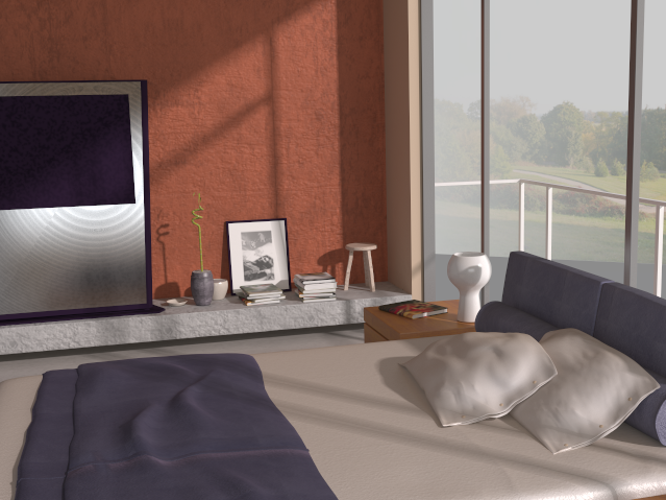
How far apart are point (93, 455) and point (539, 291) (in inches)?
81.4

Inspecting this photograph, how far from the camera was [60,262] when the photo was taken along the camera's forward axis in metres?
6.24

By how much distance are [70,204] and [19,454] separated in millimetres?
3423

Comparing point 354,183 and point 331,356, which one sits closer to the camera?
point 331,356

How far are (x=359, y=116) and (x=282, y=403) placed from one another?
399 centimetres

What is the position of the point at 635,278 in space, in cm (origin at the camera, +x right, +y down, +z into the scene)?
(136, 13, 412)

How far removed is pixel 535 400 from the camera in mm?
3143

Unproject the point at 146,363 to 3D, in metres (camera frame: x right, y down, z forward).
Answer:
(-0.79, 0.48, 3.94)

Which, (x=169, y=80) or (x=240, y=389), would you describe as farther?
(x=169, y=80)

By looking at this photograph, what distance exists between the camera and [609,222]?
74.2ft

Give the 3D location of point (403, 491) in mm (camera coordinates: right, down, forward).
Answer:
(203, 689, 2631)

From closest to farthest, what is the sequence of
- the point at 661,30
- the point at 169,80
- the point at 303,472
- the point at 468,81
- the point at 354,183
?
the point at 303,472 < the point at 169,80 < the point at 354,183 < the point at 661,30 < the point at 468,81

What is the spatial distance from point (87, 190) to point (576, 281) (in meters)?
3.67

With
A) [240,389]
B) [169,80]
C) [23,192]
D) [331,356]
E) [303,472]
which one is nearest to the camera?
[303,472]

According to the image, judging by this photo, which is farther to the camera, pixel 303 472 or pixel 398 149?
pixel 398 149

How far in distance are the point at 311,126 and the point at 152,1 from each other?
1437 millimetres

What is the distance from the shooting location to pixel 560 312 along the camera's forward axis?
3.85 m

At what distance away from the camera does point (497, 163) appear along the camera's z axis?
23.6m

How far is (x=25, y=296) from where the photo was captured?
6.20 meters

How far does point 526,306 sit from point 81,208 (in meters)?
3.35

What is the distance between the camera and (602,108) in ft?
73.1

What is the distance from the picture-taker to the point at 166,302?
6630 mm

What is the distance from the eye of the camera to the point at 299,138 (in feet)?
23.0
